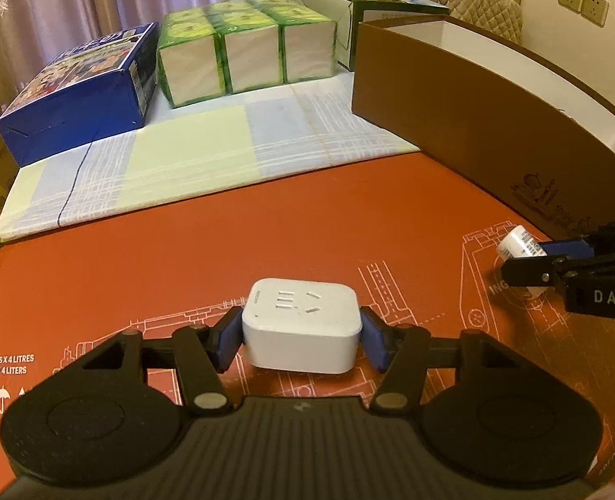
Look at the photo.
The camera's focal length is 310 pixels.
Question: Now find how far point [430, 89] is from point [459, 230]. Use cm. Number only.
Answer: 13.8

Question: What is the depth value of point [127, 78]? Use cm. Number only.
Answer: 27.4

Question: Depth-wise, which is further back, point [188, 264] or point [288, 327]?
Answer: point [188, 264]

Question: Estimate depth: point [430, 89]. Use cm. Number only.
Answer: 25.3

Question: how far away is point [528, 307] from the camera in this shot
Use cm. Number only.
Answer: 20.3

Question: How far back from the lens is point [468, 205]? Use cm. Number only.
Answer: 26.7

